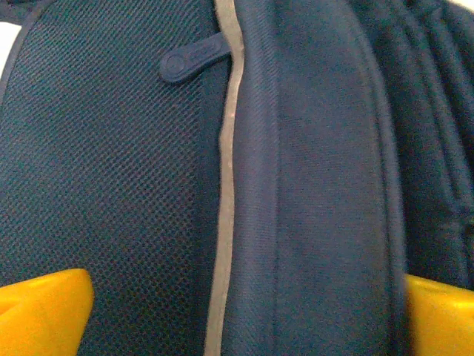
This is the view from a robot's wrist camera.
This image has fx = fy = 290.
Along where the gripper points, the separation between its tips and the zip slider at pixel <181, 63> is 0.050 metres.
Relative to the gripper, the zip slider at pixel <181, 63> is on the left.
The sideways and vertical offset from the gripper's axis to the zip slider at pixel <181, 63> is 0.020 metres to the left and 0.063 metres up.
